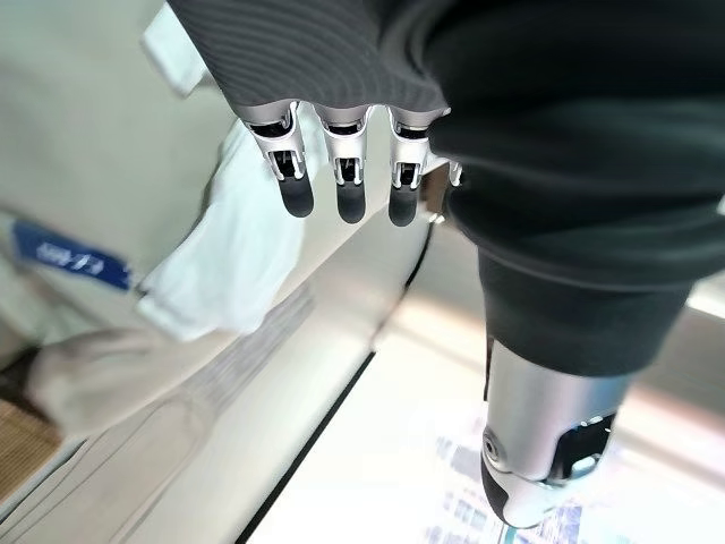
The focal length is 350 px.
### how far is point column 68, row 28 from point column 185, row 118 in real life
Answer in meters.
0.092 metres

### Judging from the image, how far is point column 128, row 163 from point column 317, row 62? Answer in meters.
0.305 metres

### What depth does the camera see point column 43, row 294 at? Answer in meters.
0.406 metres

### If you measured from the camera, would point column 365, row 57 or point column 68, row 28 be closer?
point column 365, row 57

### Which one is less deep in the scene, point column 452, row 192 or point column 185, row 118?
point column 452, row 192

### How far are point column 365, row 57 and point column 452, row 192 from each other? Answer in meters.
0.033 metres

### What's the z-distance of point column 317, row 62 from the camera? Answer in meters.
0.075 metres

